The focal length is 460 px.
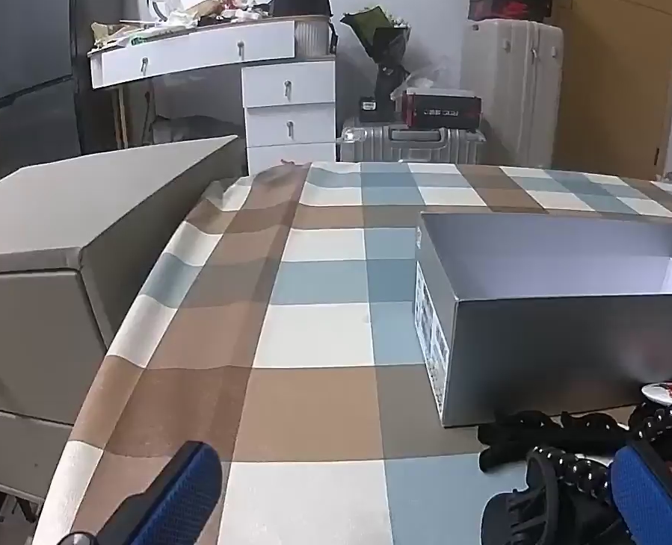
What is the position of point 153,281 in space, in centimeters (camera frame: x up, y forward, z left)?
(-0.4, 31.1, 13.1)

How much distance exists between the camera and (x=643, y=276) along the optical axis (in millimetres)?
242

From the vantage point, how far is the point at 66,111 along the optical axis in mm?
1549

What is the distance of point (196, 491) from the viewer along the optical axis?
0.314 ft

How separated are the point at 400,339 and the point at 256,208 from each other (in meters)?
0.26

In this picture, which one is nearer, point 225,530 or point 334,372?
point 225,530

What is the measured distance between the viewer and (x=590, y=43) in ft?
5.87

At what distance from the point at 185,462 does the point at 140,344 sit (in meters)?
0.17

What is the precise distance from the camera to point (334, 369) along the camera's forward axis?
0.758 feet

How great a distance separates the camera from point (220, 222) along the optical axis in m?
0.43

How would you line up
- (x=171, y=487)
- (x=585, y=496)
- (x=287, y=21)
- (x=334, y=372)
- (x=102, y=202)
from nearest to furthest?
(x=171, y=487) → (x=585, y=496) → (x=334, y=372) → (x=102, y=202) → (x=287, y=21)

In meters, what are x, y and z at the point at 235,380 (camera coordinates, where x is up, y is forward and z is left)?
(-0.053, 0.226, 0.052)

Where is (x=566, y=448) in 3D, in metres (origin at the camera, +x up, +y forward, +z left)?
(-0.071, 0.160, -0.092)

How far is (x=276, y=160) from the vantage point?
1.72m

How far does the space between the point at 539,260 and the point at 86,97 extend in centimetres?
191.3

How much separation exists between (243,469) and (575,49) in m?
2.32

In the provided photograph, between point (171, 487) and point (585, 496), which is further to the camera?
point (585, 496)

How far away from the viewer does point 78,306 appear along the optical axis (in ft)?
1.00

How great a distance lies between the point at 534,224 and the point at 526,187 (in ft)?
1.04

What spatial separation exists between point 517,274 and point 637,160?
94.04 inches

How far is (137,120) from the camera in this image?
78.50 inches

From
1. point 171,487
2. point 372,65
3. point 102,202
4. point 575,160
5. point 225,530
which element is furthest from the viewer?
point 575,160

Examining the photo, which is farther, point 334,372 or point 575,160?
point 575,160
